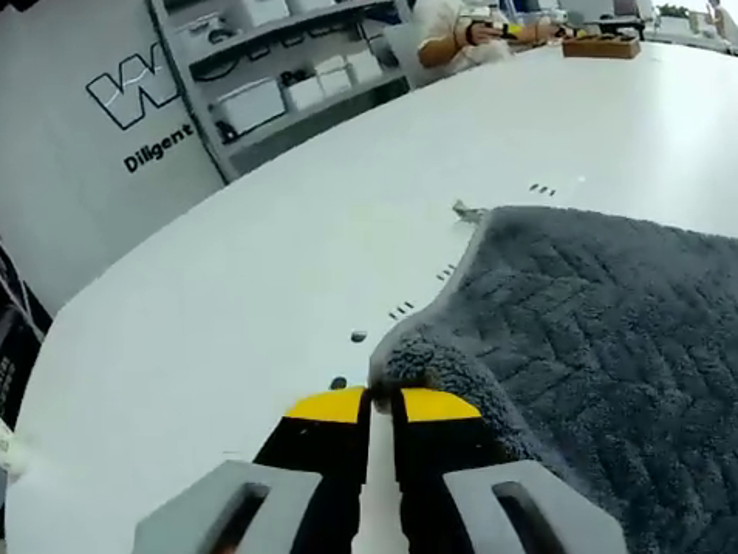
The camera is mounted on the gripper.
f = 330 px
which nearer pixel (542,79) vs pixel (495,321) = Pixel (495,321)
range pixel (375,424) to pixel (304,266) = 172 mm
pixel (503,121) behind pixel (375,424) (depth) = 262 mm
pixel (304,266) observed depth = 290 mm
